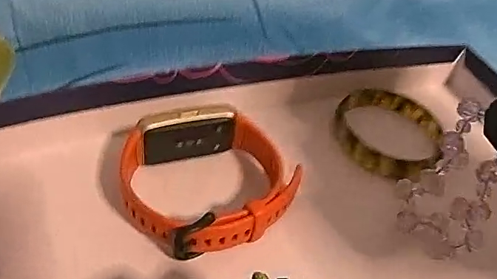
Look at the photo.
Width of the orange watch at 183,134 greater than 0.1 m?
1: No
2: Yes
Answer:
1: No
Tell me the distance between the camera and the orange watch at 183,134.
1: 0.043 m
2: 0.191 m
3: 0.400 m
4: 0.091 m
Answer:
2: 0.191 m
